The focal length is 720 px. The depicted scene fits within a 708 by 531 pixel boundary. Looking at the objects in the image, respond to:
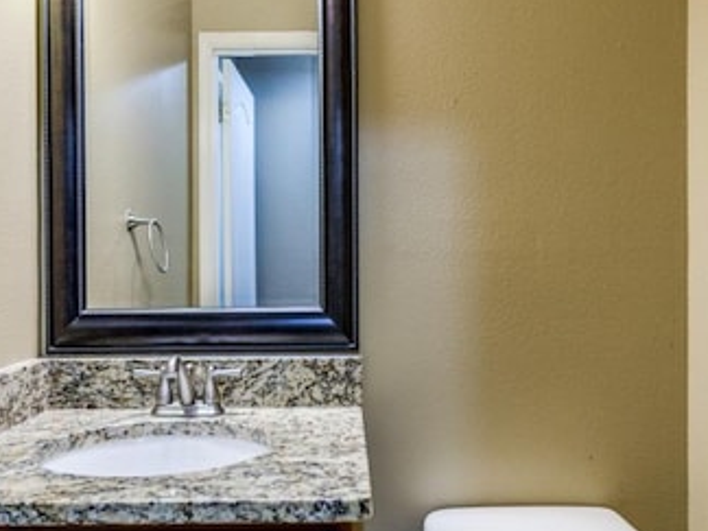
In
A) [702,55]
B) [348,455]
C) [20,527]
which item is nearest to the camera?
[20,527]

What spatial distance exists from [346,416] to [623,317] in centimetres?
61

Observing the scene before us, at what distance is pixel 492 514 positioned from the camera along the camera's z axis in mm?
1398

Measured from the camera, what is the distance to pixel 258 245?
4.88 ft

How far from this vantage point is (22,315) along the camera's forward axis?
140cm

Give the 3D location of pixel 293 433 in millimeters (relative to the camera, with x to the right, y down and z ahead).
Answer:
(-106, 298, 1273)

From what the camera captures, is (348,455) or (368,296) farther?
(368,296)

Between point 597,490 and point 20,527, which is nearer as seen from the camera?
point 20,527

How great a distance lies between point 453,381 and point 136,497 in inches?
29.3

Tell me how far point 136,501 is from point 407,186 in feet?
2.71

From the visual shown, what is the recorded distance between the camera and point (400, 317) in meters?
1.48

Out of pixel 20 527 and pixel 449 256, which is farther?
pixel 449 256

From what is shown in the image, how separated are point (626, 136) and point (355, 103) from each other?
56cm

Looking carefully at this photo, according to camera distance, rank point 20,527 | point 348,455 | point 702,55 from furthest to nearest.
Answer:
1. point 702,55
2. point 348,455
3. point 20,527

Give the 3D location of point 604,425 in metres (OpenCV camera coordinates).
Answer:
(0.52, 0.33, 1.48)

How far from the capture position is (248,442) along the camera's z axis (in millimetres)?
1297

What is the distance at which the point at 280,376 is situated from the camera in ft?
4.76

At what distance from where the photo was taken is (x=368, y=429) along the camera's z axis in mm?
1479

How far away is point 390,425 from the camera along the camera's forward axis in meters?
1.48

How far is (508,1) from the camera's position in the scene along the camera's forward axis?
147 cm

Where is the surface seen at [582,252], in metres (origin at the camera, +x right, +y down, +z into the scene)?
(0.47, -0.03, 1.48)

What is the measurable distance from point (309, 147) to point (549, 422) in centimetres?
75

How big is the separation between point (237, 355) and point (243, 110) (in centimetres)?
50
